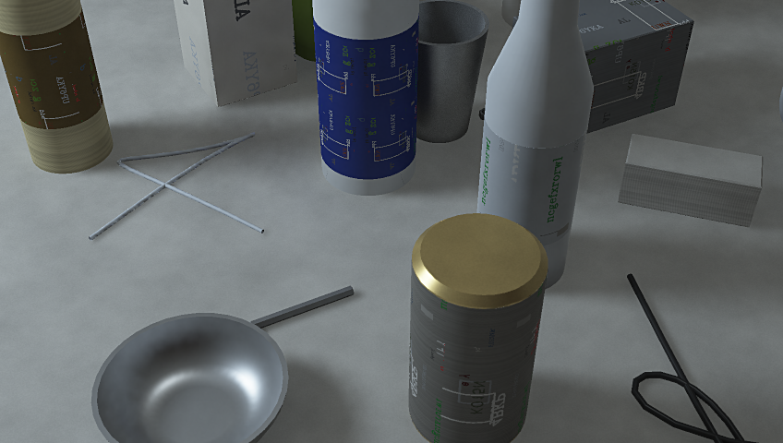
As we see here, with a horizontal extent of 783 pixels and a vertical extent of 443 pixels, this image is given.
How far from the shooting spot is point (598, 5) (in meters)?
0.743

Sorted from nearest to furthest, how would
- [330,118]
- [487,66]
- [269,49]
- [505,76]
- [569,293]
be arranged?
[505,76] < [569,293] < [330,118] < [269,49] < [487,66]

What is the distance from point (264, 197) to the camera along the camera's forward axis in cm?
68.9

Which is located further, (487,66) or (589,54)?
(487,66)

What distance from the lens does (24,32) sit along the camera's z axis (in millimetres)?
632

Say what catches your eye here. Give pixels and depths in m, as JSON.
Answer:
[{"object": "cup", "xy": [448, 67], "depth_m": 0.685}]

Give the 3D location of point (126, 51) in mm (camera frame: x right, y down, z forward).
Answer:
(-230, -147, 839)

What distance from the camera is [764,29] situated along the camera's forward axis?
0.869 meters

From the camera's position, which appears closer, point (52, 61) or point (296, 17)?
point (52, 61)

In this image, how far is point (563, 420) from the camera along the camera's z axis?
1.778 feet

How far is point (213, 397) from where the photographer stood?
0.549 metres

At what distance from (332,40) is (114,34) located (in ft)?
1.067

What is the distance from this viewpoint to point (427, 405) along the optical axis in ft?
1.666

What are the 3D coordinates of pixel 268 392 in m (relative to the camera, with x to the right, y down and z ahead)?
(-0.069, 0.096, 0.540)

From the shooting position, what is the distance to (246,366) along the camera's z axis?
557 mm

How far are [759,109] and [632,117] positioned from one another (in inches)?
4.17

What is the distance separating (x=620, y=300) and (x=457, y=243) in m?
0.185

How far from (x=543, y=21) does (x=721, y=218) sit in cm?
24.0
